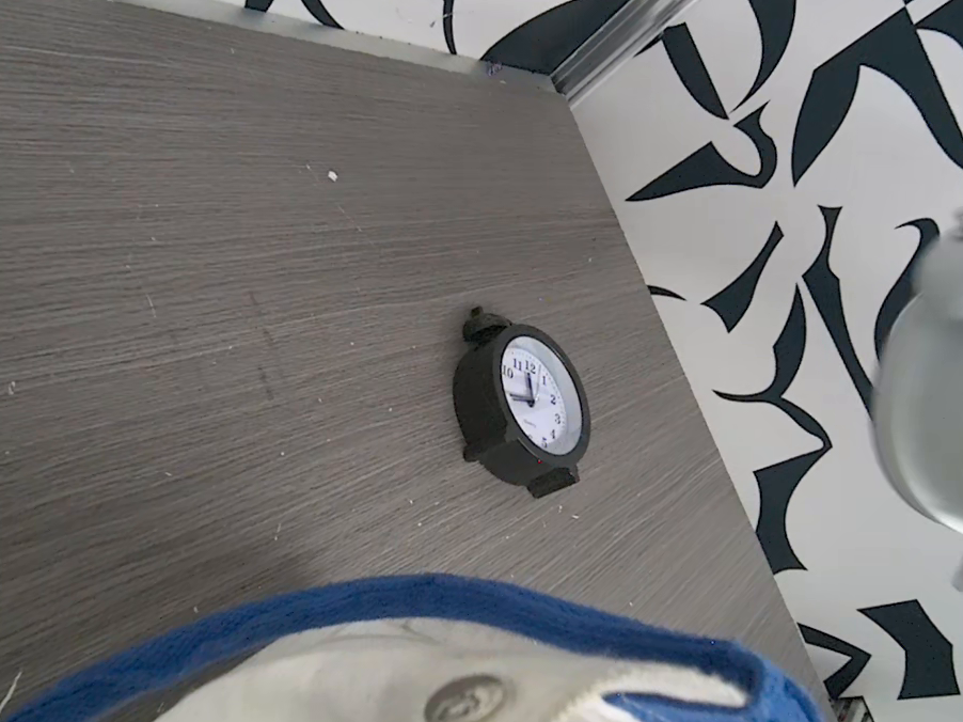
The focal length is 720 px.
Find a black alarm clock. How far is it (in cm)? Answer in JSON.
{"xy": [522, 412], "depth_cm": 48.6}
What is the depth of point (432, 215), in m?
0.568
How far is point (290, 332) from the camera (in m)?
0.432
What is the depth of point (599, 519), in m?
0.576
